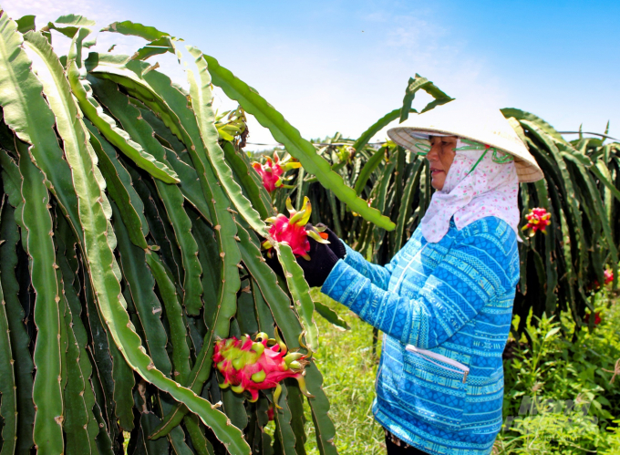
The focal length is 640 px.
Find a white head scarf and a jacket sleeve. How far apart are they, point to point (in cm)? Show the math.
White head scarf: at (473, 194), depth ≈ 172.7 cm
Jacket sleeve: at (437, 294), depth ≈ 157.9 cm
Difference in the image plane ≈ 28.1 cm
Depth difference = 172.7 − 157.9 = 14.8 cm
Straight-line distance = √(difference in the image plane² + depth difference²) = √(28.1² + 14.8²) = 31.8 cm
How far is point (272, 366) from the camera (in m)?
1.014
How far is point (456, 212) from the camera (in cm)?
171.2
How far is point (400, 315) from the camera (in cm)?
156.3
